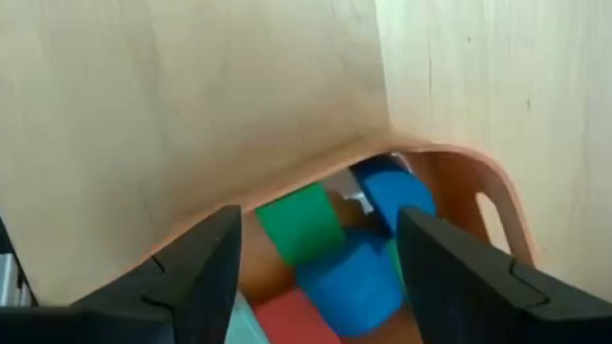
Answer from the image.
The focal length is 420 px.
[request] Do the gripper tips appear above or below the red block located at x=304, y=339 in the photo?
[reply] above
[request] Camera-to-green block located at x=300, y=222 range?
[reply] 17.6 centimeters
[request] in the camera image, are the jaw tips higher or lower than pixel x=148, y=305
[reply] higher
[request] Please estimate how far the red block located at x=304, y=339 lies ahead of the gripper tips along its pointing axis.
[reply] 5.6 centimeters
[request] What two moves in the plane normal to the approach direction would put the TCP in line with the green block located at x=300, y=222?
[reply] left 0.1 centimeters, then down 3.6 centimeters
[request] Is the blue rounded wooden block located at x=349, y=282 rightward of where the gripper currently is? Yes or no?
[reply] yes
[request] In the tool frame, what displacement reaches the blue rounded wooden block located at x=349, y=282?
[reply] right 1.8 centimeters, then down 5.5 centimeters, then forward 4.5 centimeters
